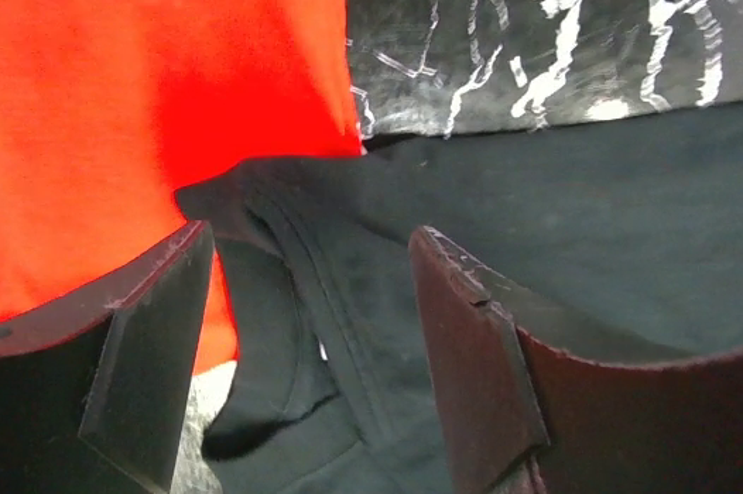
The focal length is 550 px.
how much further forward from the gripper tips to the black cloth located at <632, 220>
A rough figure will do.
Around 0.05 metres.
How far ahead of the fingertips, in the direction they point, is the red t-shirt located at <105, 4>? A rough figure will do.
Around 0.07 metres.
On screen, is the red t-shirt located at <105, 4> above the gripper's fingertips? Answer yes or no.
Yes.
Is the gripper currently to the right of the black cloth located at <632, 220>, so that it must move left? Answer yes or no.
No.
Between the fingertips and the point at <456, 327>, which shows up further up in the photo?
The fingertips.
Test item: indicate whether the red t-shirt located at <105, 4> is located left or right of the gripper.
Left.
